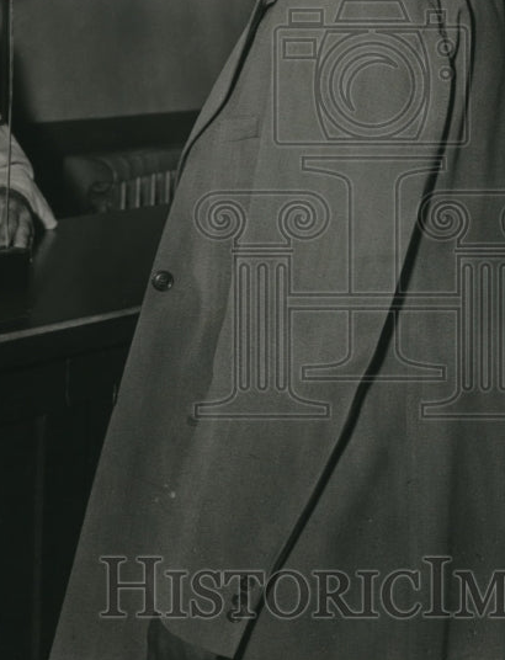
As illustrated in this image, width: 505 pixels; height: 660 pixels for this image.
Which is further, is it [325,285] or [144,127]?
[144,127]

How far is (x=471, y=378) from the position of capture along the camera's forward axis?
1.73 metres

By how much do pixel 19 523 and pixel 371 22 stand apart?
77 cm

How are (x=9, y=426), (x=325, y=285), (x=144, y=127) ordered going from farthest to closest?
(x=144, y=127), (x=9, y=426), (x=325, y=285)

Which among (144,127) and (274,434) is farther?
(144,127)

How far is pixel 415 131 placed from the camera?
5.18ft

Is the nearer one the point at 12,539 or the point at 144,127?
the point at 12,539

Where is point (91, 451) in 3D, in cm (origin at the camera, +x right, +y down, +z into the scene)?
(-21, 16, 185)

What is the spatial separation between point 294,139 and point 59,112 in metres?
0.91

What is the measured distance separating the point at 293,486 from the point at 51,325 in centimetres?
44

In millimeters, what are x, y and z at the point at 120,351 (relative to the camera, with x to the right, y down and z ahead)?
(-178, 29, 1876)

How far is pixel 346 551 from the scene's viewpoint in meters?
1.66

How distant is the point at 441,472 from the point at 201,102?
1.12 meters

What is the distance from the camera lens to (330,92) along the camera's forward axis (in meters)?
1.62

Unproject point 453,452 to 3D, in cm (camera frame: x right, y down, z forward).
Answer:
(24, 15, 167)

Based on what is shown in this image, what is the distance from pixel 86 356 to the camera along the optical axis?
6.05ft

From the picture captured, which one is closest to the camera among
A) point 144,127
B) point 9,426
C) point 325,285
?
point 325,285

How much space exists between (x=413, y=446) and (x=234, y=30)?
118cm

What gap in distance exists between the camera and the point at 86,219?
2221 millimetres

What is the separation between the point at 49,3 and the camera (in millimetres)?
2370

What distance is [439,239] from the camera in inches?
65.1

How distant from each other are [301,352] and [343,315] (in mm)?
87

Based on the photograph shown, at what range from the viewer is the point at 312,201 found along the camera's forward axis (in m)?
1.57
